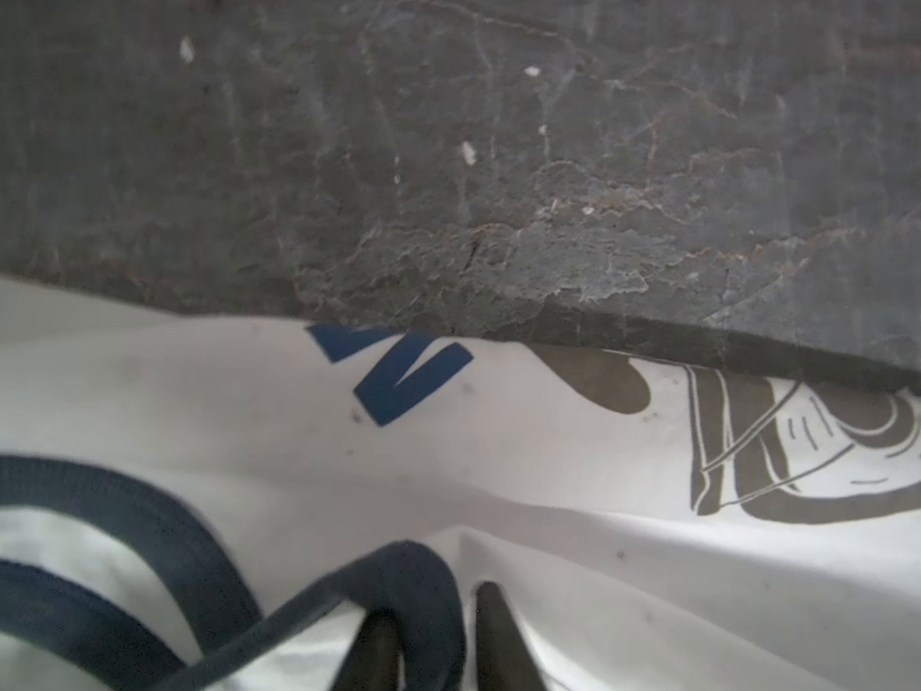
If a cursor moved straight across the picture from right to left, would it pass the navy-trimmed strap at 6,596 before the navy strap at 399,579?
A. yes B. no
B
In the camera image, does the navy-trimmed strap at 6,596 fail to be on the gripper's right?
A. yes B. no
A
